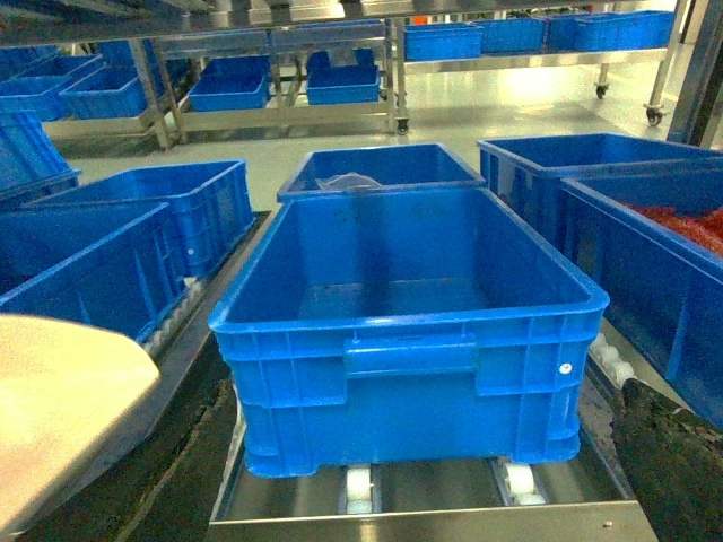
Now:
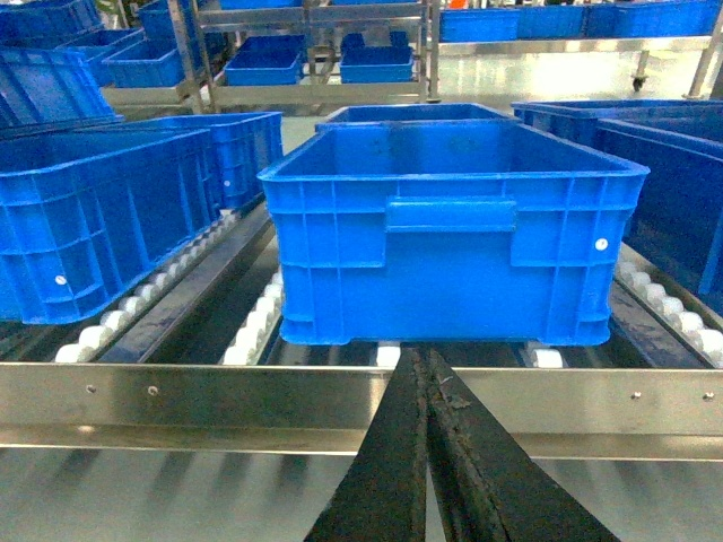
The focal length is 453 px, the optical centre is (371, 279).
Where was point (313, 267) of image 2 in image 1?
[274, 407]
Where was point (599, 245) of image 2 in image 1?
[563, 369]
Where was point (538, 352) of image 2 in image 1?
[509, 468]
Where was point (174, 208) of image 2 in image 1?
[133, 297]
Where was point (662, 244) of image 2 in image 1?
[629, 318]
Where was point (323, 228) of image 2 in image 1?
[281, 371]
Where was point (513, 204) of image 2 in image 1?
[474, 346]
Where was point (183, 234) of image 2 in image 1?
[144, 320]
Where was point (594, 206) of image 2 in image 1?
[556, 338]
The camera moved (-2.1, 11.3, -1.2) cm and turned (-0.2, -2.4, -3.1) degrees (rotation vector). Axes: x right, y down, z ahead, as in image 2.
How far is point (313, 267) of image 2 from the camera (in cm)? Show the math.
In image 1: (274, 407)
Lens distortion: small
With the camera's turn undone = (274, 407) rotated by (0.2, 2.4, 3.1) degrees = (287, 399)
Parallax in y = 399 - 267 = 132 px
Pixels from centre = 399 - 279 = 120 px
Depth = (focal length · move down - pixels from centre · move ahead) / parallax = (453 · 11.3 - 120 · (-1.2)) / 132 = (5118.9 - (-144)) / 132 = 5262.9 / 132 = 39.9 cm
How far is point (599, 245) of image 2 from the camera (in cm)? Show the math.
In image 1: (563, 369)
Lens distortion: small
With the camera's turn undone = (563, 369) rotated by (0.2, 2.4, 3.1) degrees = (580, 380)
Parallax in y = 380 - 245 = 135 px
Pixels from centre = 380 - 279 = 101 px
Depth = (focal length · move down - pixels from centre · move ahead) / parallax = (453 · 11.3 - 101 · (-1.2)) / 135 = (5118.9 - (-121.2)) / 135 = 5240.1 / 135 = 38.8 cm
